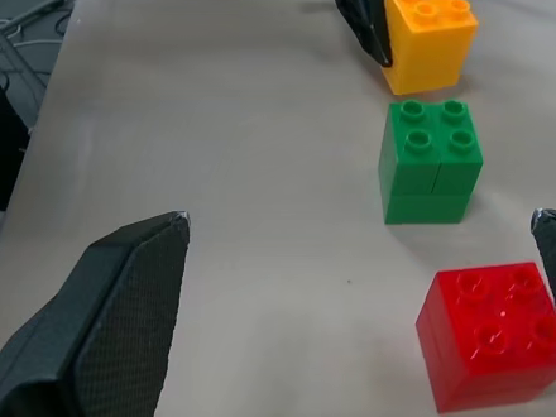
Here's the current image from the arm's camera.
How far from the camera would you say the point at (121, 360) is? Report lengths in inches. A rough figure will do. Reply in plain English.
About 3 inches.
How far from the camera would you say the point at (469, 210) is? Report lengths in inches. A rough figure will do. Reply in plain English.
About 8 inches.
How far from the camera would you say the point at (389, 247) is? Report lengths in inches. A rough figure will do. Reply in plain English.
About 8 inches.
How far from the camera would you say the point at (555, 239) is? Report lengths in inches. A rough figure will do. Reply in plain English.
About 4 inches.
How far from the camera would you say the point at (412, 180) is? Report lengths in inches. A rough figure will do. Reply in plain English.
About 7 inches.
